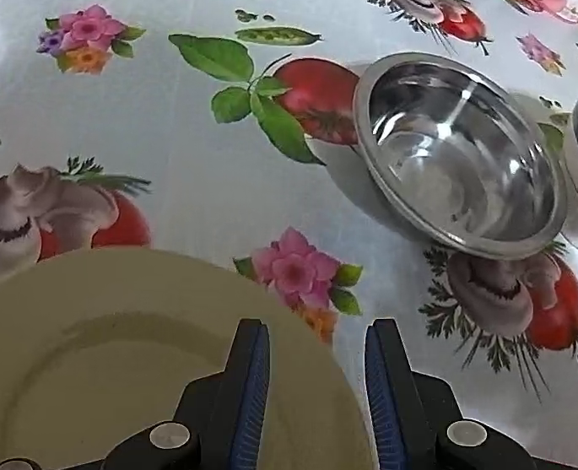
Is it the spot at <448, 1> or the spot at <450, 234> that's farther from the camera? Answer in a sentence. The spot at <448, 1> is the more distant one.
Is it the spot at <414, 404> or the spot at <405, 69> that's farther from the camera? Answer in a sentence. The spot at <405, 69> is the more distant one.
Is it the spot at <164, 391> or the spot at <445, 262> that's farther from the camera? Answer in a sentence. The spot at <445, 262> is the more distant one.
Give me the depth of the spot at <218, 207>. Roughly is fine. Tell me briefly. Looks like 9 inches.
